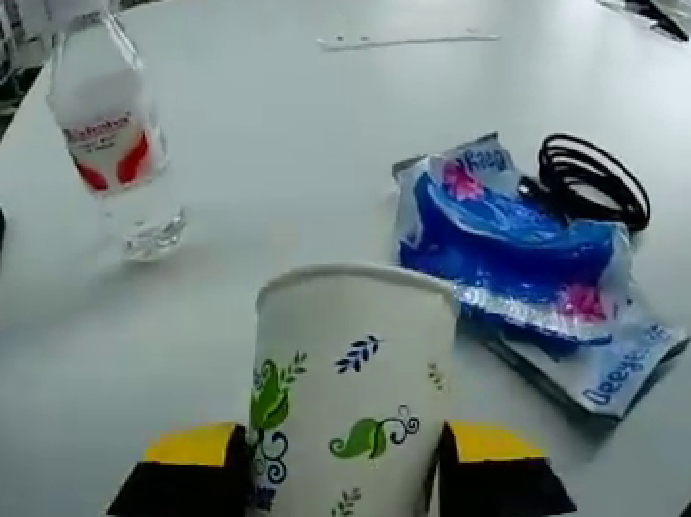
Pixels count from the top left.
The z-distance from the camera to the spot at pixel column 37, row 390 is 0.180 m.
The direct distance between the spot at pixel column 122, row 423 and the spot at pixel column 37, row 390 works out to 0.066 m.
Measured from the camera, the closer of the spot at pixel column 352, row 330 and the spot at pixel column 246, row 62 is the spot at pixel column 352, row 330.
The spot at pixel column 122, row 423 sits 0.175 m from the camera.
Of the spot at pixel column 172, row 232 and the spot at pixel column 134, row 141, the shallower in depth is the spot at pixel column 134, row 141.
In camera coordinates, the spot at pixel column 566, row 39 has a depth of 0.610 m.
